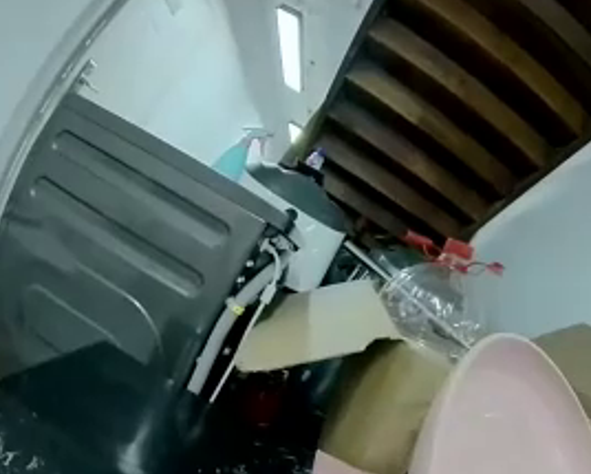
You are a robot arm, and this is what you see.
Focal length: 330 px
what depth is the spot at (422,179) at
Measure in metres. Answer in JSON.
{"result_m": 2.06}
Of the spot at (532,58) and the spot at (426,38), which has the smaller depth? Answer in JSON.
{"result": "spot at (532,58)"}
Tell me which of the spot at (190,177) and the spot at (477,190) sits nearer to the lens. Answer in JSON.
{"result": "spot at (190,177)"}
